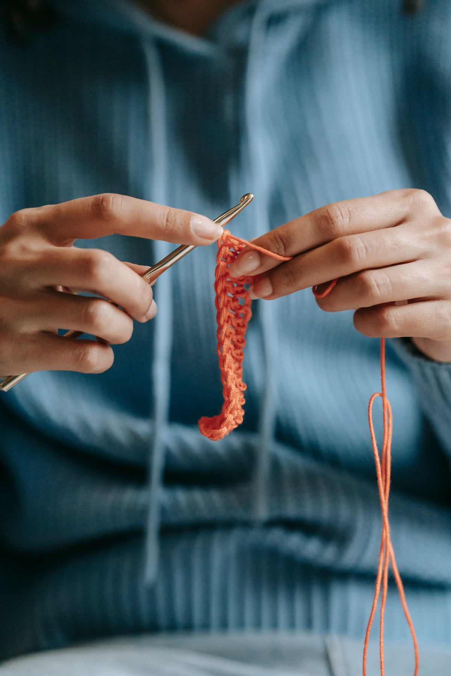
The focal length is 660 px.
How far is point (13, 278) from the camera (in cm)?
26.0
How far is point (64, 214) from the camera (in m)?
0.261
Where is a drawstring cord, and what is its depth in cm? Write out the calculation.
Position in the image: (164, 310)
Opposite edges: (151, 581), (155, 46)
Size in the image = sqrt((155 - 151)**2 + (581 - 46)**2) = 535 px
True size ~ 30.0 cm
Distance from the camera = focal length * true size / size in the image = 660 * 30.0 / 535 = 37.0 cm
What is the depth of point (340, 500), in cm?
35.6
